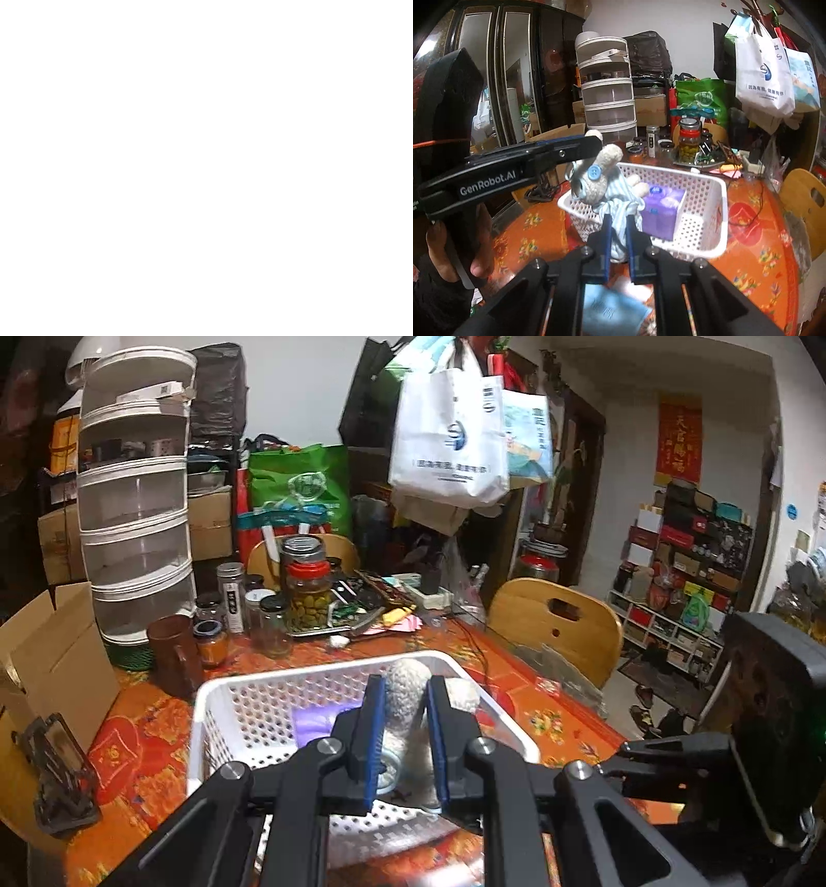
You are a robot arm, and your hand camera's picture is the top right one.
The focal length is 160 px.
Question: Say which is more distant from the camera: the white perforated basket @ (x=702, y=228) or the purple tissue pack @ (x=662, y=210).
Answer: The white perforated basket.

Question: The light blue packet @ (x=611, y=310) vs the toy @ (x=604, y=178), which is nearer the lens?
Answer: The toy.

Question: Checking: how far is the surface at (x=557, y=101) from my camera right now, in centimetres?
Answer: 118.0 centimetres.

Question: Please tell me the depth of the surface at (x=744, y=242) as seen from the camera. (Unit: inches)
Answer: 10.4 inches.

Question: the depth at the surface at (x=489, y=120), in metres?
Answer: 1.012 metres.

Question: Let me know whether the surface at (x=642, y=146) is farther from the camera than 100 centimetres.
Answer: Nope.

